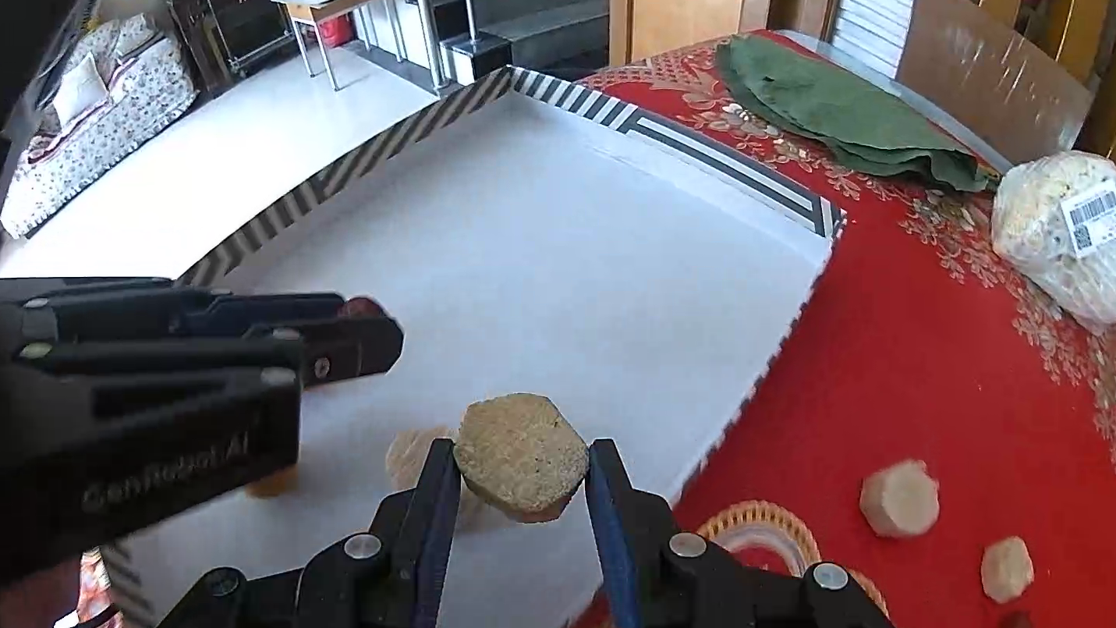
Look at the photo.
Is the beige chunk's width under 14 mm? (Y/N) N
